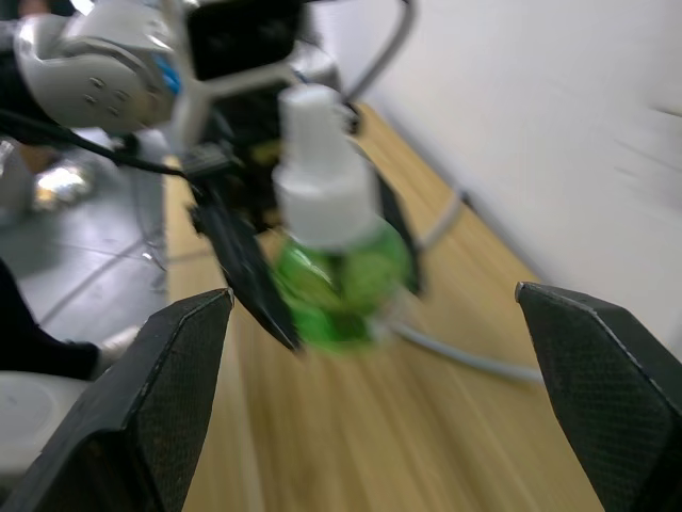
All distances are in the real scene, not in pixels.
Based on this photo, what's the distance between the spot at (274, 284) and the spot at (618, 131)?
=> About 20.1 cm
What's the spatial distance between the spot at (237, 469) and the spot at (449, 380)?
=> About 14.4 cm
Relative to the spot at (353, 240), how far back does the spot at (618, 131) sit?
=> About 8.3 cm
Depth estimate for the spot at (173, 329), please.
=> About 7.4 cm
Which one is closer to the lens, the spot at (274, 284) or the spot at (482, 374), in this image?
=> The spot at (274, 284)
